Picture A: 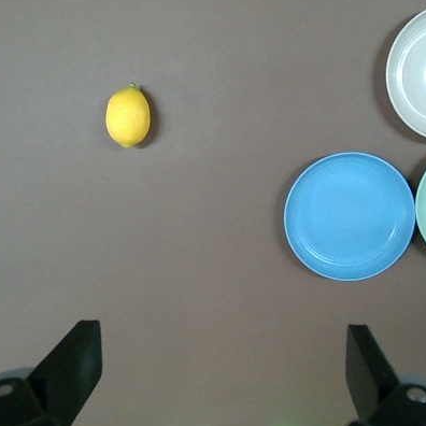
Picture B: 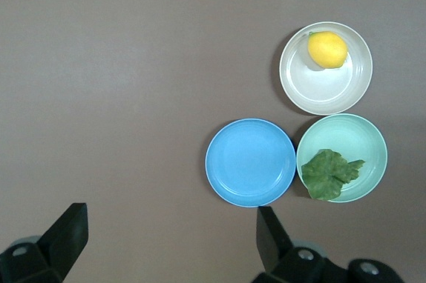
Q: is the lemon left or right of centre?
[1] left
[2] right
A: [2]
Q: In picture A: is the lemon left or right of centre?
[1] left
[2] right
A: [1]
